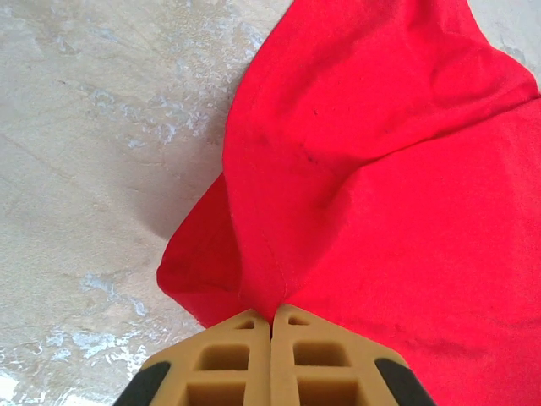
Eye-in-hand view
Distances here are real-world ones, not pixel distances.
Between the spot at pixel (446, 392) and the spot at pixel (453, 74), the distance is 280 millimeters.
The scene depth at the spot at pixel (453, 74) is 298 millimeters.
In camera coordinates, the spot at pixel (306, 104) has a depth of 233 millimeters.
